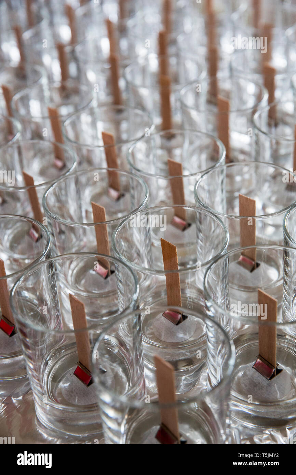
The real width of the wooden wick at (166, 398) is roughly 1 cm.
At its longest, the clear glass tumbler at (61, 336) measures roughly 11 cm.
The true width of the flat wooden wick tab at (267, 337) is 1 cm.
